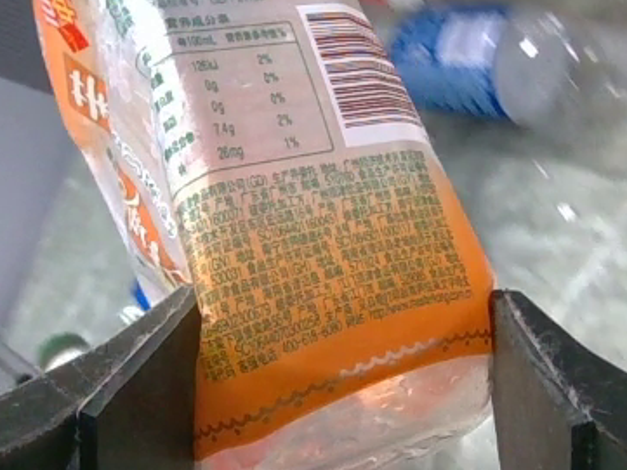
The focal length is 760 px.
Q1. Find the depth of the spot at pixel (608, 87). In cm, please.
A1. Around 35 cm.

Q2. Find the depth of the spot at pixel (379, 186). In cm, please.
A2. Around 14 cm.

Q3. Find the depth of the spot at pixel (273, 247). In cm, please.
A3. Around 13 cm.

